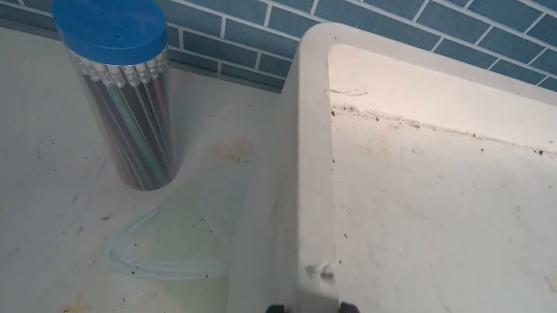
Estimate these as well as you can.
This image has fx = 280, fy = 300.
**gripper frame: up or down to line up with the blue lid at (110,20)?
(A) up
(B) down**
A

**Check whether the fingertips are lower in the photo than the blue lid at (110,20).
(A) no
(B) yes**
B

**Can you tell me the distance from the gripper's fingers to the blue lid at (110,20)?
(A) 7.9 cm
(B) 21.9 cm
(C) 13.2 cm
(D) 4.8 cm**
B

